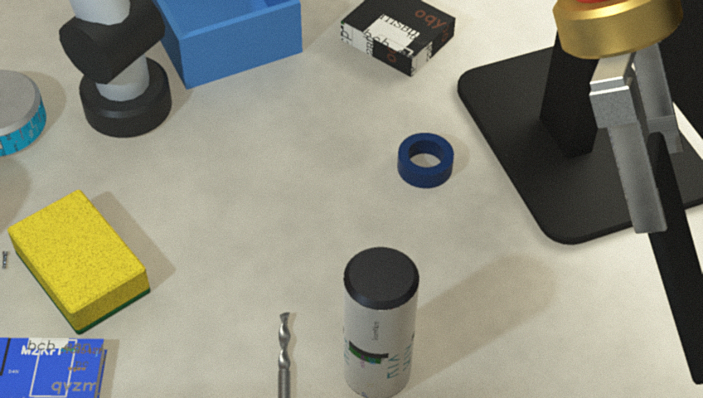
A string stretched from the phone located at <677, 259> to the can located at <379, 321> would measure 20.6 centimeters.
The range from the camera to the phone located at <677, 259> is 69.2 centimeters.
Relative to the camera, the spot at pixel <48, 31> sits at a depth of 112.3 centimeters.
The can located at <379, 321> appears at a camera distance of 77.7 centimeters.
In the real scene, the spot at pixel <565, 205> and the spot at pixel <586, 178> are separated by 3.7 centimeters, point to point.
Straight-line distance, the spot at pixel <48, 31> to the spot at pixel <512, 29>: 46.5 centimeters.
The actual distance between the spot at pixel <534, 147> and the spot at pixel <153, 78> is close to 35.4 centimeters.
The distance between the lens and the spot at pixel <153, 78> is 103.4 centimeters.
